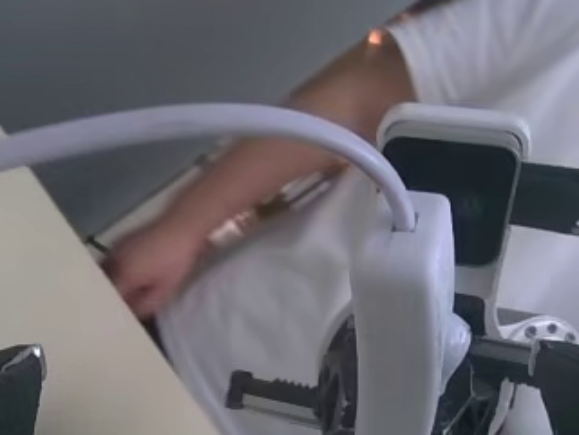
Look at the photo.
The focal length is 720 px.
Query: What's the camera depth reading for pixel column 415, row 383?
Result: Estimated at 4.2 inches.
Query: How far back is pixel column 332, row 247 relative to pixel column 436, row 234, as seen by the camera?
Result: That's about 26.2 inches.
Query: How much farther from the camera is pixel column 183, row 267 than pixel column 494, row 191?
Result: By about 21.7 inches.
